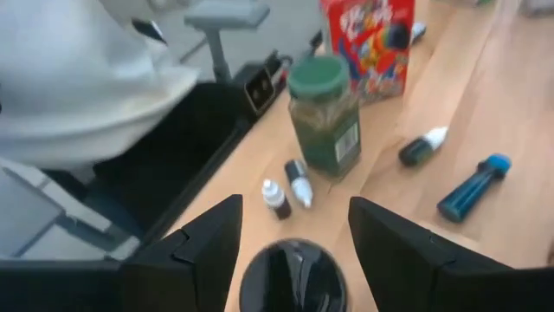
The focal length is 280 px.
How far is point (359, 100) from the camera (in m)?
0.305
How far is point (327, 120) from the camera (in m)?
0.204
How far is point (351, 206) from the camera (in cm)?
10.5
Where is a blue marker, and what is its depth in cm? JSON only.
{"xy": [475, 187], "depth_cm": 20.9}
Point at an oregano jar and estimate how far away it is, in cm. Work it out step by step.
Location: (326, 117)
Opposite edges: (292, 119), (358, 113)
Apparent span = √((358 − 292)² + (119 − 113)²) = 66 px
Actual span ≈ 5.2 cm
Depth = focal length × actual span ÷ apparent span = 280 × 5.2 ÷ 66 = 22.1 cm
